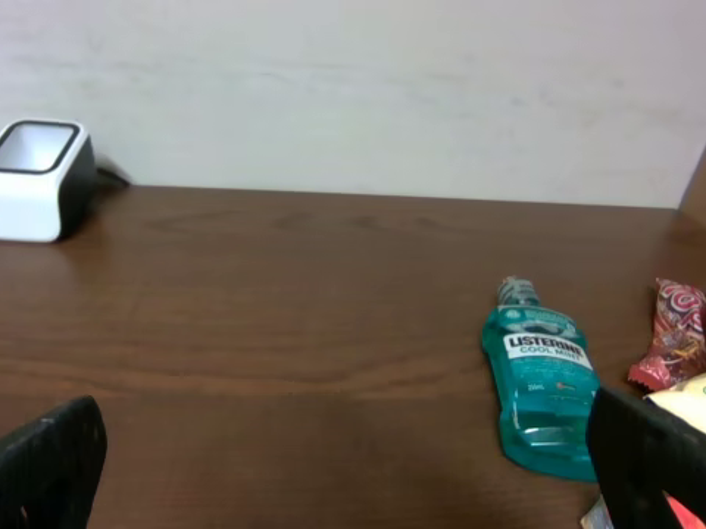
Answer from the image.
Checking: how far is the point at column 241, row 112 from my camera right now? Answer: About 562 millimetres.
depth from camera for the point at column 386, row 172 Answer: 619 millimetres from the camera.
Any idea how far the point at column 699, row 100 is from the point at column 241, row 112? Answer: Somewhere around 574 millimetres.
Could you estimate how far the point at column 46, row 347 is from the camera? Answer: Around 335 millimetres.
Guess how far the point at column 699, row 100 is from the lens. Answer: Its depth is about 614 millimetres.
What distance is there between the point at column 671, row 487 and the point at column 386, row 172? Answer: Looks like 565 millimetres.
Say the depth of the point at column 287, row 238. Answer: It's 507 millimetres away.
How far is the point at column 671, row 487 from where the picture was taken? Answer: 75 millimetres or so.
